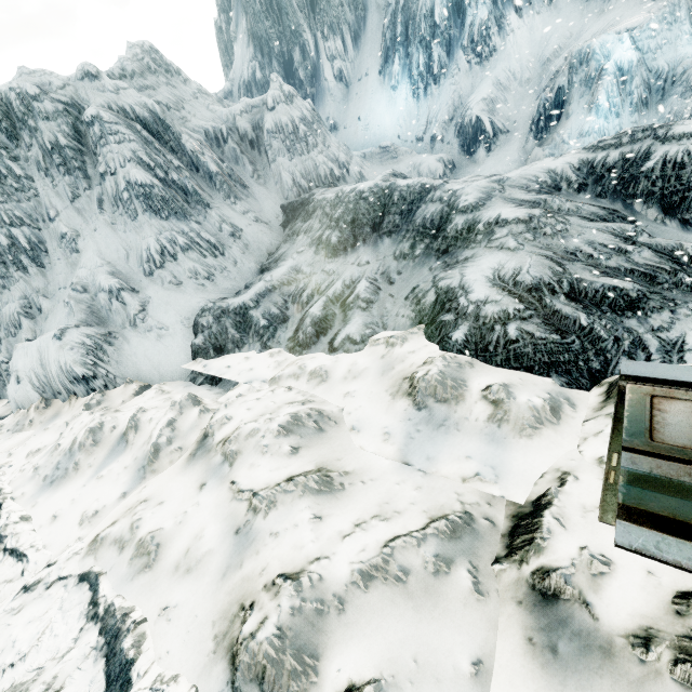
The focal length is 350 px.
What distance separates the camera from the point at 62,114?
47.8 feet

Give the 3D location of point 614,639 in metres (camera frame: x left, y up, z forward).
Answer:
(-2.72, -2.97, 3.50)

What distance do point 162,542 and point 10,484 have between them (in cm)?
652

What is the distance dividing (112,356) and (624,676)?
1447cm

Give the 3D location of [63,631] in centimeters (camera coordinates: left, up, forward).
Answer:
(446, -451, 545)

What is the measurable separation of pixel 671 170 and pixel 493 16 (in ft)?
59.7

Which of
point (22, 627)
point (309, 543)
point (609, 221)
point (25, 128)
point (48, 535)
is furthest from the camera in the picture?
point (25, 128)

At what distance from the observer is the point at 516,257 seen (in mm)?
8422

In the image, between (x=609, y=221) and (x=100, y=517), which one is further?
(x=609, y=221)

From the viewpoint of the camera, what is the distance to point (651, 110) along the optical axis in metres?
14.4

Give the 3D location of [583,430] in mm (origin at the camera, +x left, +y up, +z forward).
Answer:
(-4086, -1461, 5957)

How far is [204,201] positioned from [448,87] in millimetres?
16906

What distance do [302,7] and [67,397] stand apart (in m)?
32.1

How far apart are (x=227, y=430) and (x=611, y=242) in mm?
9895

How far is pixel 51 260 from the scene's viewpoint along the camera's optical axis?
48.4 ft

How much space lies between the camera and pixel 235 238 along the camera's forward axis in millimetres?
16141

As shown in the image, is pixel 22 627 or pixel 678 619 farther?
pixel 22 627

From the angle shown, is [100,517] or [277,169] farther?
[277,169]

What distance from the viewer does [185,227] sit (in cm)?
1491

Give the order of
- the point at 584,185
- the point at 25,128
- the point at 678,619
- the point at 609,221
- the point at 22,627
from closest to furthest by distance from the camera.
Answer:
the point at 678,619
the point at 22,627
the point at 609,221
the point at 584,185
the point at 25,128

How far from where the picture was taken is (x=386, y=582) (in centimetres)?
444

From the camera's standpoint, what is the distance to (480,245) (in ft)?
30.6

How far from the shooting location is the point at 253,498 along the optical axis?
5918mm
